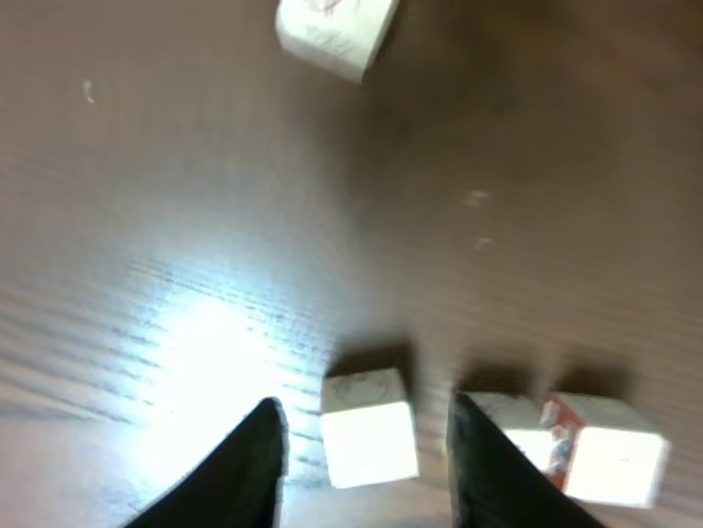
Point column 6, row 138 appears at a camera distance of 167 mm.
Point column 51, row 68 sits 163 mm from the camera.
The distance from the camera to point column 117, row 112 comes out to 167 mm.
The z-distance from the camera to point column 488, row 132 is 174 mm.
The estimated depth of point column 355, row 448 from the camera is 165 mm.
The distance of point column 117, row 112 from point column 488, row 132 is about 133 mm.
The scene depth at point column 221, row 43 is 164 mm.
Point column 95, row 263 is at a depth of 177 mm.
